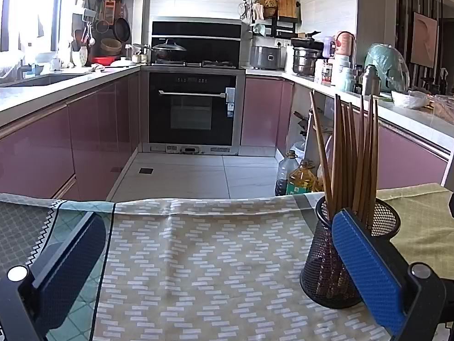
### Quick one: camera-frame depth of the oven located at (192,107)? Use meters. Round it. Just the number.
2.5

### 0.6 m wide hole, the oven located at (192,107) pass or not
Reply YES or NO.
NO.

